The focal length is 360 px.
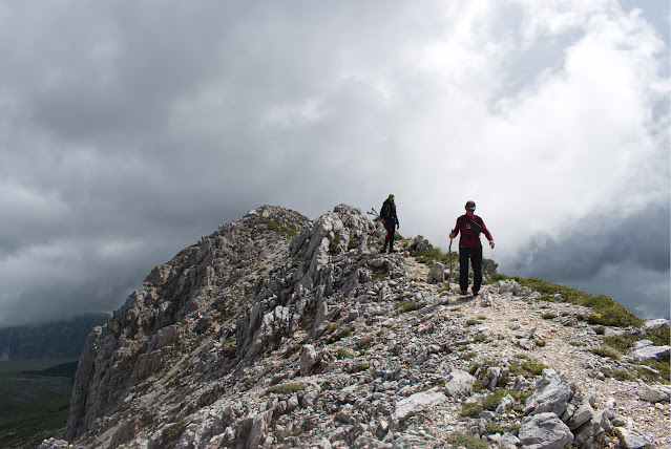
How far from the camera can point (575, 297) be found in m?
16.7

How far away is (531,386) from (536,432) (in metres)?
1.97

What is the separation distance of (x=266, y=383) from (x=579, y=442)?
12.9m

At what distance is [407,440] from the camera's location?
8.12 meters

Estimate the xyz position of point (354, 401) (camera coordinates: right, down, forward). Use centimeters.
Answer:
(59, 554, 1128)

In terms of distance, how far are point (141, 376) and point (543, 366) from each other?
44.2 m

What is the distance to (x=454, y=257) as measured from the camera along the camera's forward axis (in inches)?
963

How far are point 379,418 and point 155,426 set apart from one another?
756 inches

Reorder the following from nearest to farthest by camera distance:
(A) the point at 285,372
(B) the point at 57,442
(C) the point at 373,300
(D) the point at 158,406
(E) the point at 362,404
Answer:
(E) the point at 362,404 < (A) the point at 285,372 < (C) the point at 373,300 < (D) the point at 158,406 < (B) the point at 57,442

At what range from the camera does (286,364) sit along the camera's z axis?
1817 centimetres

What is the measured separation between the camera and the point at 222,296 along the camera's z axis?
4566 cm

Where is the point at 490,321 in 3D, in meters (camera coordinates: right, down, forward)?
(6.20, 3.88, 14.38)

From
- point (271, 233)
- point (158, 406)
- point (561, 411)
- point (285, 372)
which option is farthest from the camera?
point (271, 233)

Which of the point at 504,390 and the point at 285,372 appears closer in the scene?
the point at 504,390

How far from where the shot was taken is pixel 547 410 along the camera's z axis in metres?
8.02

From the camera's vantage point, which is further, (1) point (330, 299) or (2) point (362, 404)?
(1) point (330, 299)

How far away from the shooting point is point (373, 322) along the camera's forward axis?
1827cm

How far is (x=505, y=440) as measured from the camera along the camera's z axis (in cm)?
764

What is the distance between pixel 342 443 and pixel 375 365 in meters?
4.17

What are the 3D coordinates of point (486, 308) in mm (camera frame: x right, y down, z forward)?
(6772, 3786, 16125)

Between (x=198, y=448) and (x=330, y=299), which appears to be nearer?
(x=198, y=448)

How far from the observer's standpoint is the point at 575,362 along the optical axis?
35.8 ft

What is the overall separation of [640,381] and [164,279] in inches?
2579
